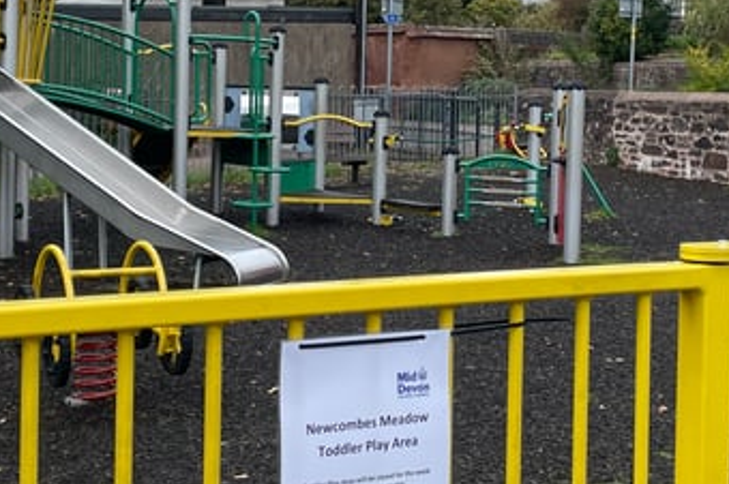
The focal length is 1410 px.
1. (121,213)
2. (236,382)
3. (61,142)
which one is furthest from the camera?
(61,142)

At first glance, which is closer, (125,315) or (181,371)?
(125,315)

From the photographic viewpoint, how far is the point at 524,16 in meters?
40.6

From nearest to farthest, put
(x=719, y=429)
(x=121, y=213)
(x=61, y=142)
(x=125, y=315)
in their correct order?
(x=125, y=315), (x=719, y=429), (x=121, y=213), (x=61, y=142)

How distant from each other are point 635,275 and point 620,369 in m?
4.86

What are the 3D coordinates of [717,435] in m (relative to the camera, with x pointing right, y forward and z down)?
(0.66, 2.68, 0.36)

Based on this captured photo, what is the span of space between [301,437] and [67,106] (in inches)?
441

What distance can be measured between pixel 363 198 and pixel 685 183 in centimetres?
625

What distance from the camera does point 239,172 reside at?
64.9 ft

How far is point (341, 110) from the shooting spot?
79.1 feet

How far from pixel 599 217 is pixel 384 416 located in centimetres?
1263

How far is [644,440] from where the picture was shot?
2728 millimetres

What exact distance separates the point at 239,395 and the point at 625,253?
611cm

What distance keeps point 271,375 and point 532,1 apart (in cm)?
4853

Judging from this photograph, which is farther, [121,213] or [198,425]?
[121,213]

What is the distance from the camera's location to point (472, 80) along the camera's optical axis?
30.7 meters

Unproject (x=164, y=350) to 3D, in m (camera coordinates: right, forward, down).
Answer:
(-0.97, 6.89, 0.52)

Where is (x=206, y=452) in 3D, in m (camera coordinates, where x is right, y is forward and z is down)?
(-0.26, 2.31, 0.34)

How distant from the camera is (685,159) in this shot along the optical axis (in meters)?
19.0

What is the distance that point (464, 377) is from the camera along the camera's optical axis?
6986 mm

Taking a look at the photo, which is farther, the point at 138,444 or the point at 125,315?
the point at 138,444

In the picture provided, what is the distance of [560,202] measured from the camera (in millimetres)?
12938

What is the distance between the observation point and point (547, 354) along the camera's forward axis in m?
7.67
